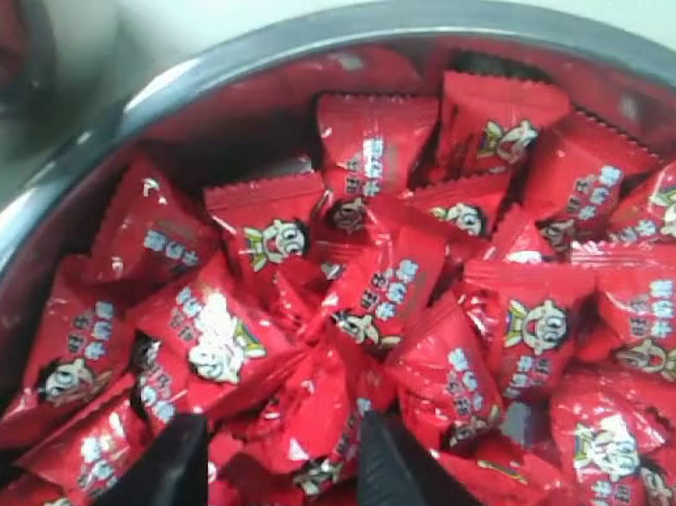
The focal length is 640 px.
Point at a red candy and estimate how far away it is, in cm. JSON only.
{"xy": [79, 353], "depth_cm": 14.6}
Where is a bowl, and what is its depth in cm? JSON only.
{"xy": [230, 111], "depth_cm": 14.6}
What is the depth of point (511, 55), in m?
0.142
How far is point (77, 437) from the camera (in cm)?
14.8
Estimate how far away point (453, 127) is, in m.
0.147
